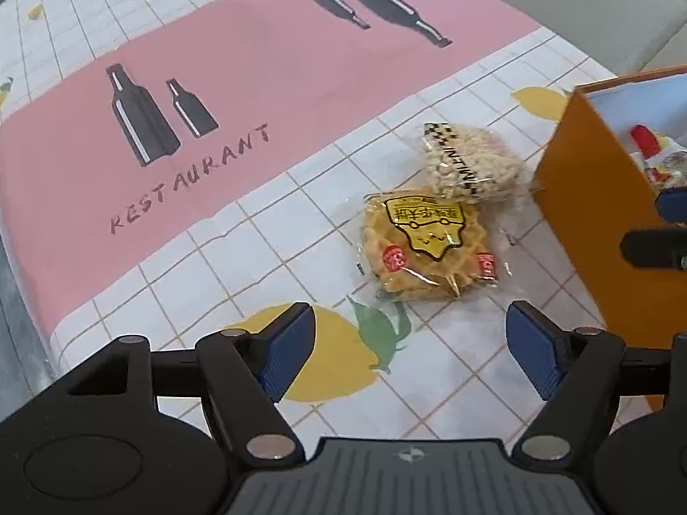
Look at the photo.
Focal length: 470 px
1. Sweeping upward from the bottom border of the picture, would the yellow waffle pack seen at (426, 245) be reached after the pale puffed-snack pack seen at (467, 160)?
no
2. If you cropped rows off the top of the photo one at a time, which of the yellow waffle pack seen at (426, 245) or the pale puffed-snack pack seen at (467, 160) would disappear first?
the pale puffed-snack pack
3. Splitting the image down the middle and listing items per half, on which half's list, right or left, does the pale puffed-snack pack seen at (467, 160) appear?
right
